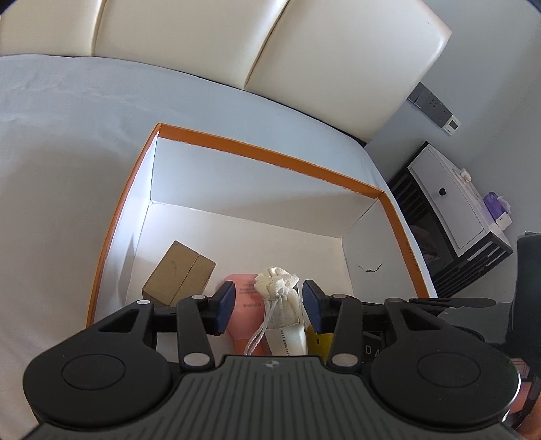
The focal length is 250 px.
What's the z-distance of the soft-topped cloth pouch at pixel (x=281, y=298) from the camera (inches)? 7.6 in
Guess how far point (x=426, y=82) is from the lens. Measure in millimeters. 661 mm
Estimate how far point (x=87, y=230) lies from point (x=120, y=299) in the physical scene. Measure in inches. 4.1 in
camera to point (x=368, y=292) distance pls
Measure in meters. 0.310 m
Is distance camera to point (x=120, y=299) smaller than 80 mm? no
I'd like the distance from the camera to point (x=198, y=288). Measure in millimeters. 194 mm
